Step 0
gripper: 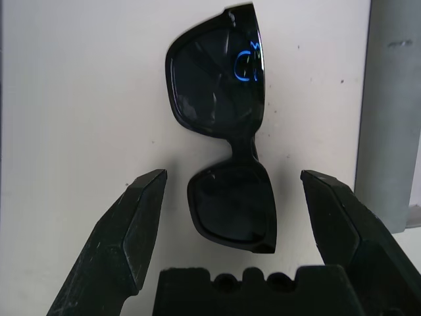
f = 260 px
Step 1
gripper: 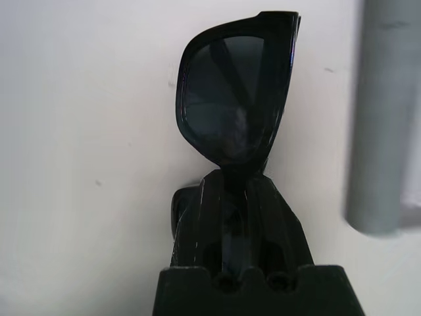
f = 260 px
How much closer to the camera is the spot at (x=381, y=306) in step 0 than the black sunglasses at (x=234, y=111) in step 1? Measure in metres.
0.05 meters
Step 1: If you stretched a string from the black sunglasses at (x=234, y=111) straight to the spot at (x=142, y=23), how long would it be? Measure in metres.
0.06 meters
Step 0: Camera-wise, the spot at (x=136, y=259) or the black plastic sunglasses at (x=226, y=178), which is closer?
the spot at (x=136, y=259)
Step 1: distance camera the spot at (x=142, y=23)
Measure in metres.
0.13 meters
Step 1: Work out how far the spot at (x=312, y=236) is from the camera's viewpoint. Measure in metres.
0.18 meters
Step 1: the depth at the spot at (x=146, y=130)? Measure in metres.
0.14 meters
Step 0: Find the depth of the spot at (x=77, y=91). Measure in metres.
0.14 meters
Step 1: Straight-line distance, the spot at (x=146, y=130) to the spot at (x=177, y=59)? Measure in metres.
0.04 meters
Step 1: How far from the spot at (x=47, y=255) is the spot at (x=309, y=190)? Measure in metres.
0.17 meters
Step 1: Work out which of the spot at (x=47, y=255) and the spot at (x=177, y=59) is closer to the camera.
the spot at (x=177, y=59)
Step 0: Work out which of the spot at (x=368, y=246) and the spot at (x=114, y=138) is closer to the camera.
the spot at (x=368, y=246)
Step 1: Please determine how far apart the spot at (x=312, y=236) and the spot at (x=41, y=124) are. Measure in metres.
0.18 meters
